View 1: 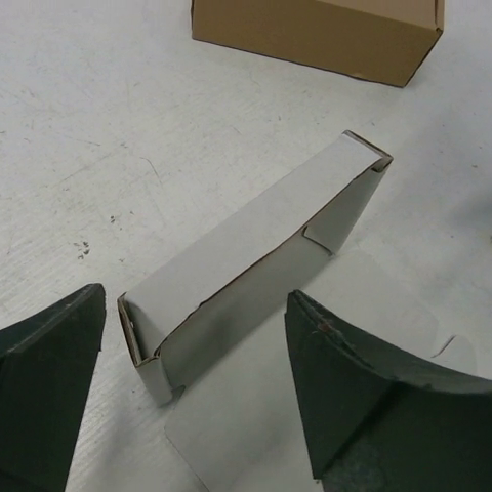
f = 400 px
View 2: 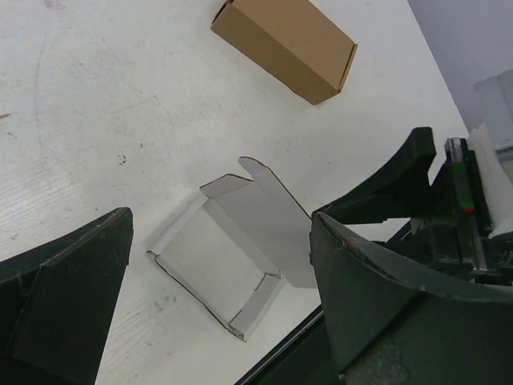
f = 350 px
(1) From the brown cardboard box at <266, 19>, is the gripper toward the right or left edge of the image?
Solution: left
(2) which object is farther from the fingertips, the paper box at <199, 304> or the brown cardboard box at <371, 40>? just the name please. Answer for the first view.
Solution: brown cardboard box
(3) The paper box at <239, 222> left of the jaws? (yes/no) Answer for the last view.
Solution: no
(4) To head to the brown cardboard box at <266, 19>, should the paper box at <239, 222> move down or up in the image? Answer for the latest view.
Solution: up
